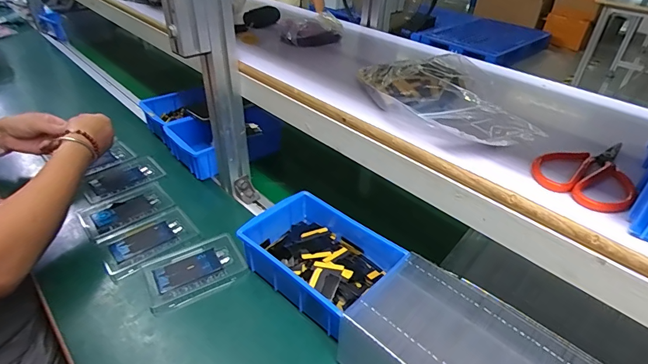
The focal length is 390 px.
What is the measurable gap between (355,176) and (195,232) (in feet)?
1.492

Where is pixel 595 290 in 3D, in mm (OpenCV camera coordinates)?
(224, 89, 322)

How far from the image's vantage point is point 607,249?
296 mm

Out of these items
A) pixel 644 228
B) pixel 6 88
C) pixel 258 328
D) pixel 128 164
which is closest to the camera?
pixel 644 228

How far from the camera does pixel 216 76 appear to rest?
55.6cm

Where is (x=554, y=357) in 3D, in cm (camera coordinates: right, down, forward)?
(21.4, 16.3, 36.3)

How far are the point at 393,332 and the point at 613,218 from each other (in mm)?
212

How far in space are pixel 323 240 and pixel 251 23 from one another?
0.402m

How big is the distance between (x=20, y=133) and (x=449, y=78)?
696 millimetres

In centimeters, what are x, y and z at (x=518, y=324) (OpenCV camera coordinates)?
(19.4, 14.2, 39.0)

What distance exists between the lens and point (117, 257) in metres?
0.544

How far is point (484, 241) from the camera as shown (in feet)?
1.579

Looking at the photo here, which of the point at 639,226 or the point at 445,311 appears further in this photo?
the point at 445,311

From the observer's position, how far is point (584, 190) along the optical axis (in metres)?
0.338

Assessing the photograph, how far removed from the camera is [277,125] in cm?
74.1

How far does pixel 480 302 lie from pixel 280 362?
22.8 cm

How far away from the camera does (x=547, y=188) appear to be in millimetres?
345

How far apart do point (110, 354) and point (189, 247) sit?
16.9 cm

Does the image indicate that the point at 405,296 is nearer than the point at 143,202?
Yes

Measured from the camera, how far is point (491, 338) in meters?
0.376

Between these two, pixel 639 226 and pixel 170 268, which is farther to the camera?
pixel 170 268

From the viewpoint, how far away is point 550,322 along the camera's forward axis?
401 millimetres

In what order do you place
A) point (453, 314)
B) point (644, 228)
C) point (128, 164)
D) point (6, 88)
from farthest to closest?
1. point (6, 88)
2. point (128, 164)
3. point (453, 314)
4. point (644, 228)
